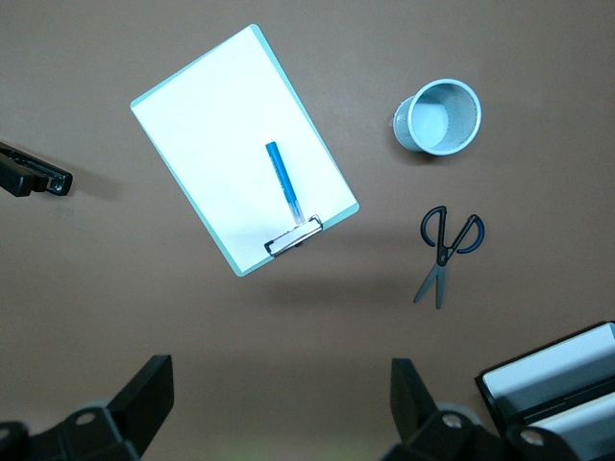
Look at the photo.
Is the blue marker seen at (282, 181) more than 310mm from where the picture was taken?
yes

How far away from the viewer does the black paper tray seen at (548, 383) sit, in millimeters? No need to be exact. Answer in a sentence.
It's roughly 589mm from the lens.

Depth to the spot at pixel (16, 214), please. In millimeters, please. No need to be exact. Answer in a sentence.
That's 580mm.

